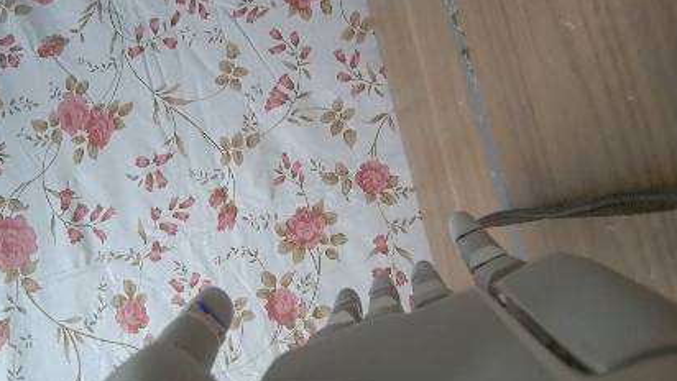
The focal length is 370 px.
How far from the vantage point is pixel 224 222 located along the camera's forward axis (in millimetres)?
536

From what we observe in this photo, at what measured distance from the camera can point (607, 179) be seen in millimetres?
161

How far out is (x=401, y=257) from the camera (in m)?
0.524

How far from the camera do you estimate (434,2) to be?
0.305 m

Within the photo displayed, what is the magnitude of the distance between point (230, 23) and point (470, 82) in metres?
0.434

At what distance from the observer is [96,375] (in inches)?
19.89

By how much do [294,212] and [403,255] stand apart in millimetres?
167

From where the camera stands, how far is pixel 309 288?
1.706 feet

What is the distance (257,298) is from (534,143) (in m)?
0.420

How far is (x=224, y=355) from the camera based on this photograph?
508 millimetres

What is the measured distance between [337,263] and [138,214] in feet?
1.005

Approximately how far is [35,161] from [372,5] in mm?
548

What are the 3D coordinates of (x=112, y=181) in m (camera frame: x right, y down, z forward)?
(-0.343, -0.011, 0.548)

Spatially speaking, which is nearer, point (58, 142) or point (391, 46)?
point (391, 46)

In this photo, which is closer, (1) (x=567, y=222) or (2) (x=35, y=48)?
(1) (x=567, y=222)

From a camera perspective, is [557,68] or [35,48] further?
[35,48]

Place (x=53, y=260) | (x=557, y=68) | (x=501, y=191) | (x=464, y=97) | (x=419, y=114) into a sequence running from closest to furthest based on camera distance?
(x=557, y=68) < (x=501, y=191) < (x=464, y=97) < (x=419, y=114) < (x=53, y=260)

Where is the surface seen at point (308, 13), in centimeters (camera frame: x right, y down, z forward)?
(-4.7, -24.3, 57.5)

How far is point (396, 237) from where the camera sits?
1.731 ft

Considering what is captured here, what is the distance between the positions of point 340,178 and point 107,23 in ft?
1.419

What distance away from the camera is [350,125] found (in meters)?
0.551

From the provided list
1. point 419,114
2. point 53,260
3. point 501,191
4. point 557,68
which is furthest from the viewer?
point 53,260

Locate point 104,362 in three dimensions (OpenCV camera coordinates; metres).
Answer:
(-0.343, 0.232, 0.508)
